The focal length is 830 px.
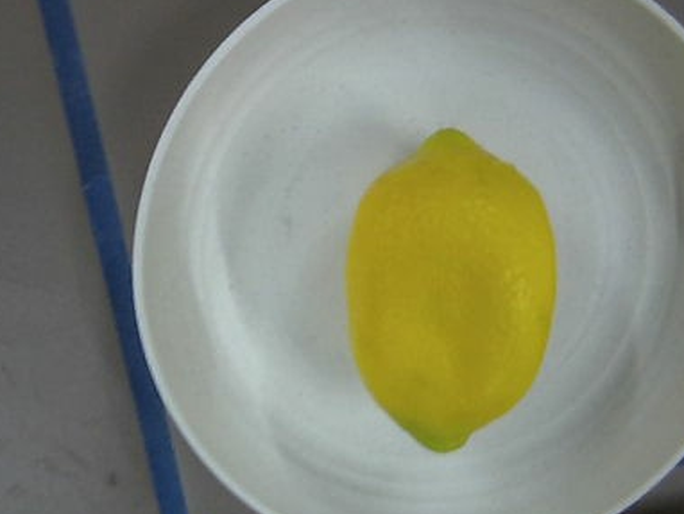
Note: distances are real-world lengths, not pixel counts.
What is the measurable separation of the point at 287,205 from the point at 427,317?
0.235 ft

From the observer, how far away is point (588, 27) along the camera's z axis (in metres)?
0.265

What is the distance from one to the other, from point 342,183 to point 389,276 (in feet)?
0.185

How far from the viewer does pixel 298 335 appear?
28.4 centimetres

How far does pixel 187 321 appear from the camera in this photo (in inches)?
10.63

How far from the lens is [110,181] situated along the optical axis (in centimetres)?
27.2

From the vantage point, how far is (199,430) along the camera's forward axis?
0.868 ft

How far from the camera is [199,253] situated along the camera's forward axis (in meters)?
0.271

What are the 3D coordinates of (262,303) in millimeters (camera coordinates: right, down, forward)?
(-27, 16, 280)

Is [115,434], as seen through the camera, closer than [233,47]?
No

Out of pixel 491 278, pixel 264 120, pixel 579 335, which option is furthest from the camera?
pixel 579 335

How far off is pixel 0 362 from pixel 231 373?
0.264ft

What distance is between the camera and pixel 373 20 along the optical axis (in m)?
0.263

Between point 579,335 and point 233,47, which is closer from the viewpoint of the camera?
point 233,47

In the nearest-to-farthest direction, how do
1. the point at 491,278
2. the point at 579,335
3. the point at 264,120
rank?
1. the point at 491,278
2. the point at 264,120
3. the point at 579,335

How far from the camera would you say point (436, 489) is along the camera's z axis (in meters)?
0.292

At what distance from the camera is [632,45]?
0.867 ft

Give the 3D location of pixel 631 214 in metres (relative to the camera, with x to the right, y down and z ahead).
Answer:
(0.096, -0.014, 0.286)

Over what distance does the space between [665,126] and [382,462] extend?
14.5 cm

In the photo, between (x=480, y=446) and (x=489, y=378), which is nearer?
(x=489, y=378)

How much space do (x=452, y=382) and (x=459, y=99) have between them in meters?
0.097

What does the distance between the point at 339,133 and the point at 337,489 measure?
4.74 inches

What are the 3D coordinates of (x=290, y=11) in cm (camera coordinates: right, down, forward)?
(-1.5, -7.3, 24.6)
